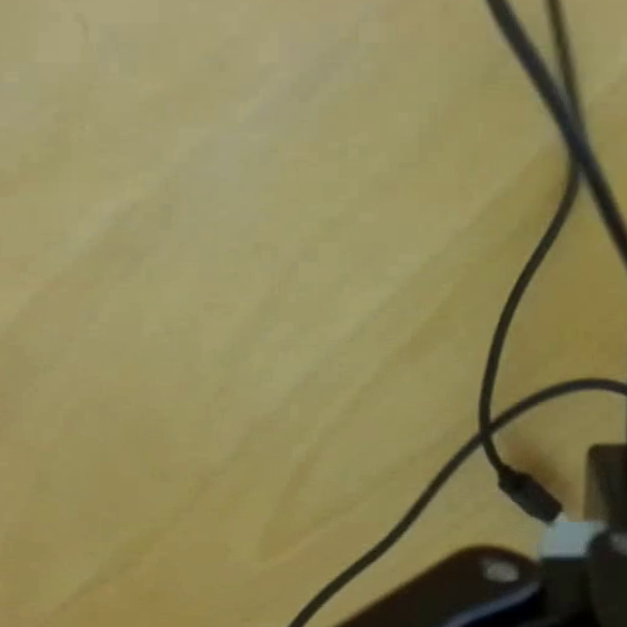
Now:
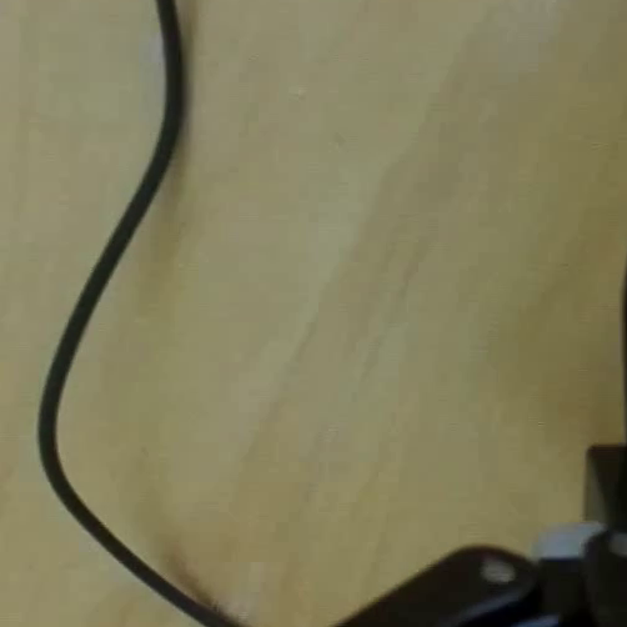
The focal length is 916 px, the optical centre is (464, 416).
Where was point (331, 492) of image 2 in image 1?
[45, 382]
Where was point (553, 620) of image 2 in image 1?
on the gripper
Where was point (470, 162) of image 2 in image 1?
[183, 218]
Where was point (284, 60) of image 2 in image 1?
[90, 120]
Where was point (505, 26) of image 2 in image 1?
[221, 152]
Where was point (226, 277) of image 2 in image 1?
[17, 230]
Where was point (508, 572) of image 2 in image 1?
on the gripper
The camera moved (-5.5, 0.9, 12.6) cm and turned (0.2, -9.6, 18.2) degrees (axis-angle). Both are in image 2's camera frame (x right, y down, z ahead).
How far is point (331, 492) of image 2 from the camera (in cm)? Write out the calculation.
In image 1: (45, 382)
Lens distortion: small
Corrected for the turn = (45, 382) rotated by (-0.2, 9.6, -18.2) degrees = (227, 489)
Shift in x = 227 − 331 = -104 px
Pixels from centre = 227 − 464 = -237 px
Depth = (focal length × move right − pixels from centre × move ahead) ÷ shift = (916 × (-5.5) − (-237) × 12.6) ÷ (-104) = (-5038 − (-2986.2)) ÷ (-104) = -2051.8 ÷ (-104) = 19.7 cm
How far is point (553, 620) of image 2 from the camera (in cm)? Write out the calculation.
In image 1: it moves with the camera, so can't triangulate
Estimated depth ≈ 12.0 cm
